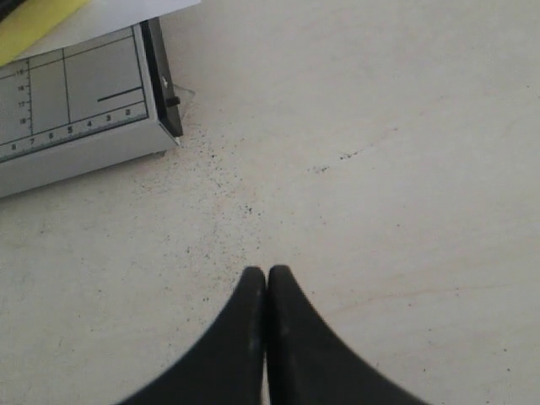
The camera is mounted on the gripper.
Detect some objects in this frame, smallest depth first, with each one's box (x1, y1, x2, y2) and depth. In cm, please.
black object: [141, 18, 182, 138]; 20.8 cm
gray paper cutter: [0, 19, 182, 197]; 20.8 cm
white paper sheet: [19, 0, 200, 57]; 22.6 cm

